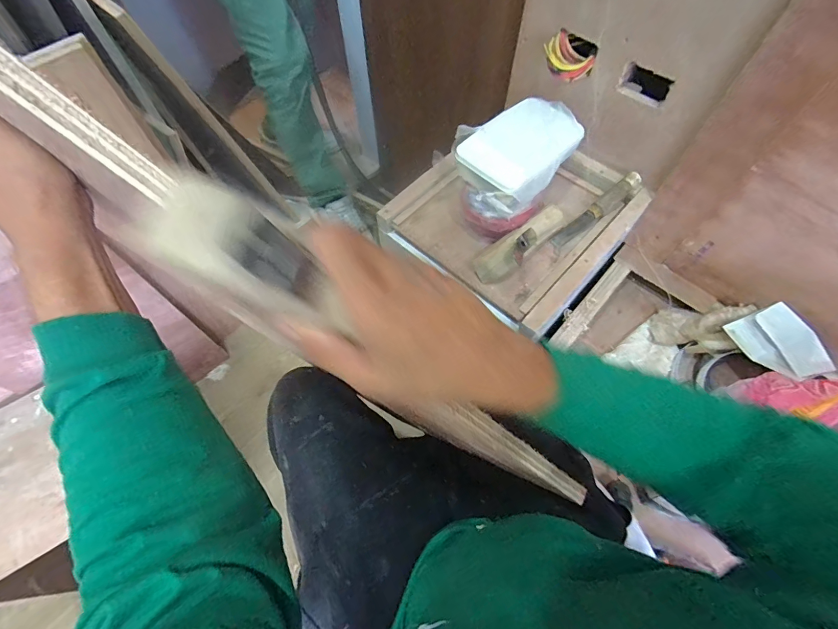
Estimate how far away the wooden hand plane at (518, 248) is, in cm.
66.8
